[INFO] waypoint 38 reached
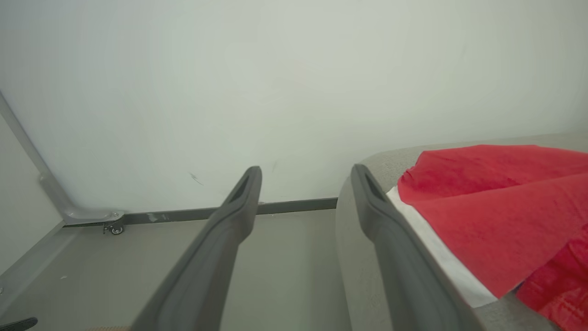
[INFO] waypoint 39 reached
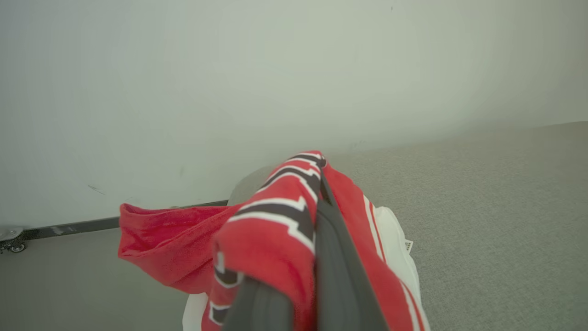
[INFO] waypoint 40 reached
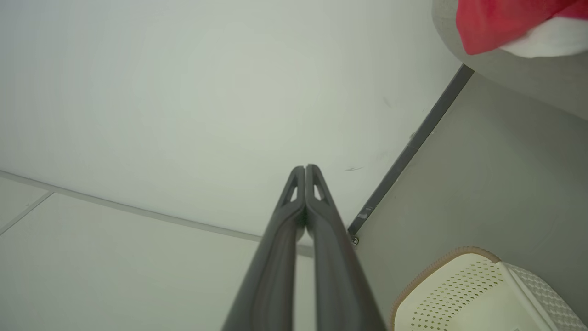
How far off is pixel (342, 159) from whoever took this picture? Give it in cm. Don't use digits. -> Eighty-two centimetres.
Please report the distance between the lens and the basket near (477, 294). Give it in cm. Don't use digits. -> Forty-six centimetres.
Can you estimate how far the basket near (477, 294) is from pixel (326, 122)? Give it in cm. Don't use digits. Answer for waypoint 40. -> Fifty-nine centimetres.
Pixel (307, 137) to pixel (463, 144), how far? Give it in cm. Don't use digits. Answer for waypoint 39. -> Thirty-nine centimetres.
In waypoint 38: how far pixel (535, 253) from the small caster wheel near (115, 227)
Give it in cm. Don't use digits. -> One hundred six centimetres.
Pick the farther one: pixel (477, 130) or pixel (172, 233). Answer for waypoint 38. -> Pixel (172, 233).
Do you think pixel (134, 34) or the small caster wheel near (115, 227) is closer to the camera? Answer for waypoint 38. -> Pixel (134, 34).
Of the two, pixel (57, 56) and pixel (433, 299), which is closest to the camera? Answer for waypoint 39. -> Pixel (433, 299).
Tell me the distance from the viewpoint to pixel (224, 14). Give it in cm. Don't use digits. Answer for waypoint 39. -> Forty-eight centimetres.
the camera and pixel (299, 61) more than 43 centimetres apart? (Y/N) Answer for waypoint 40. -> Y.
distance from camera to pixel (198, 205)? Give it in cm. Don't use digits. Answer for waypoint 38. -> Eighty-three centimetres.
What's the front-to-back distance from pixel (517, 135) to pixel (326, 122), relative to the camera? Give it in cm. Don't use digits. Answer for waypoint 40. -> Twenty-six centimetres.
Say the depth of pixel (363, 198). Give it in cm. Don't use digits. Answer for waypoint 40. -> Ninety-one centimetres.
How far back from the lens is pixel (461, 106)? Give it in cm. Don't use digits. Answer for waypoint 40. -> Sixty-five centimetres.
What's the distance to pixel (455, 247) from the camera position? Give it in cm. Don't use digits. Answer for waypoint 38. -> Sixteen centimetres.
